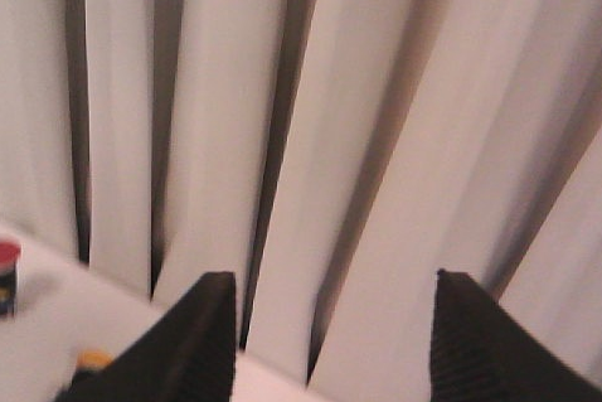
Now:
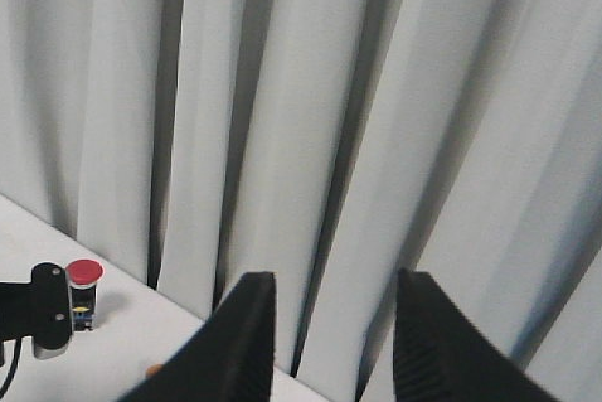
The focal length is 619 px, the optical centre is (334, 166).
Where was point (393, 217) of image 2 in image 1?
[338, 171]
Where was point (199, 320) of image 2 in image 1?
[138, 300]
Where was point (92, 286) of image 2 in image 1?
[8, 264]
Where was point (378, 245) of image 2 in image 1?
[323, 202]
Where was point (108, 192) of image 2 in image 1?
[24, 159]
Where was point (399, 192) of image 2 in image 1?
[343, 142]
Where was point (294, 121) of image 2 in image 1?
[221, 67]
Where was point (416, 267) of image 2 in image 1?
[366, 225]
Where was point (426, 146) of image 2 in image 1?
[370, 90]
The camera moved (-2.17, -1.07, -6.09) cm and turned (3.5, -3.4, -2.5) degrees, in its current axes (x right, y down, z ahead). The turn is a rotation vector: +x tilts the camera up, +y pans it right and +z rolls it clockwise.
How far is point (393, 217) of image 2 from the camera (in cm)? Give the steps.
In image 1: (338, 171)
Lens distortion: small
Without the rotation = (338, 171) rotated by (-3.5, 3.4, 2.5) degrees = (374, 210)
Parallax in x = 374 - 393 = -19 px
Pixels from centre = 374 - 334 = 40 px
Depth = (focal length × move right - pixels from centre × move ahead) / parallax = (619 × (-2.17) - 40 × (-6.09)) / (-19) = (-1343.23 - (-243.6)) / (-19) = -1099.63 / (-19) = 57.9 cm
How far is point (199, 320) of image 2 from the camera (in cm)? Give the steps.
In image 1: (138, 300)
Lens distortion: small
Without the rotation = (138, 300) rotated by (-3.5, 3.4, 2.5) degrees = (169, 330)
Parallax in x = 169 - 199 = -30 px
Pixels from centre = 169 - 334 = -165 px
Depth = (focal length × move right - pixels from centre × move ahead) / parallax = (619 × (-2.17) - (-165) × (-6.09)) / (-30) = (-1343.23 - 1004.85) / (-30) = -2348.08 / (-30) = 78.3 cm
